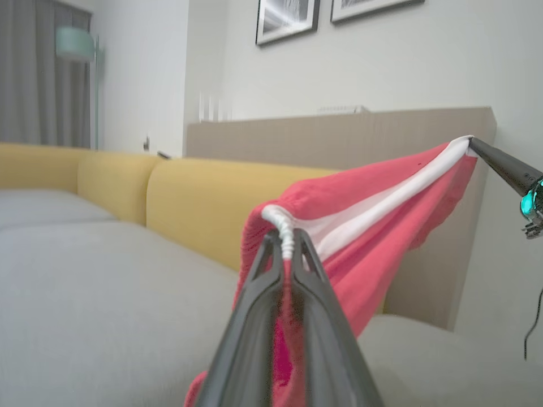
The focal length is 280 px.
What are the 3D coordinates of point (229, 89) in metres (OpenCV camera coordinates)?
(-0.265, -0.736, 1.821)

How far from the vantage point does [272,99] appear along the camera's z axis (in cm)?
157.2

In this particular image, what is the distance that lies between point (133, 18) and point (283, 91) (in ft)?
5.067

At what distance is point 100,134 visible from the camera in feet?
9.095

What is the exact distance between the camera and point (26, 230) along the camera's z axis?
1.041 meters

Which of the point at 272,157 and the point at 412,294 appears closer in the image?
the point at 412,294

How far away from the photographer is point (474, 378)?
39.8 cm

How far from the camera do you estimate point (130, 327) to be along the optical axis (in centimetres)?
50.4

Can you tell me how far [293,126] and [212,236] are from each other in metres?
0.547

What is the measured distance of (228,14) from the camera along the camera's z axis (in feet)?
5.954

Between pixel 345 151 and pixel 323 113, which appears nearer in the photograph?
pixel 345 151

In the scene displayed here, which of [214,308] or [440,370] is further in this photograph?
[214,308]

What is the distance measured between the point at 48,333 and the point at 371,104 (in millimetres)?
1268

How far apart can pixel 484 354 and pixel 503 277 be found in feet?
1.770

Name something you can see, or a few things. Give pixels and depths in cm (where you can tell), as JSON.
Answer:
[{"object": "yellow backrest", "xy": [194, 210], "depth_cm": 110.0}, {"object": "beige panel", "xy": [347, 136], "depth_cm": 97.1}, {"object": "grey sofa seat", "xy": [91, 294], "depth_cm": 60.5}, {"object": "garment", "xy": [375, 210]}]

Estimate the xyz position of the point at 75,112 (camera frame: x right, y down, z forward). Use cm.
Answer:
(-200.9, -93.8, 291.4)

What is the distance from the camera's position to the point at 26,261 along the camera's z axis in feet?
2.489

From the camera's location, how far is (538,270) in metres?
0.786
